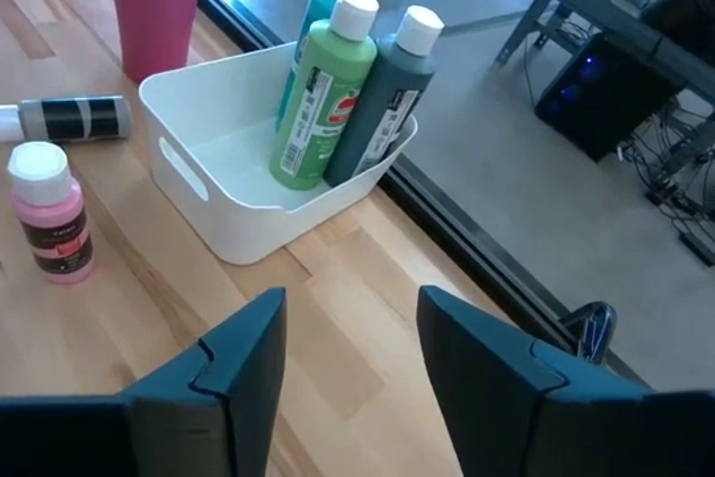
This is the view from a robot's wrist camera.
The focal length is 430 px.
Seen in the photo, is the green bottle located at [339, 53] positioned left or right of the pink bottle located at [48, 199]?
right
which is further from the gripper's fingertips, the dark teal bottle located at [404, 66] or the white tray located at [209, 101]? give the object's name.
white tray
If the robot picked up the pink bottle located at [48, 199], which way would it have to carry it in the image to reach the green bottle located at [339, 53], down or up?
up
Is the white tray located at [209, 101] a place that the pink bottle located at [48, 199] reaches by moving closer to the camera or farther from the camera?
farther
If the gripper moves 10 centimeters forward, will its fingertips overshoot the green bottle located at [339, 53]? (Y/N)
N
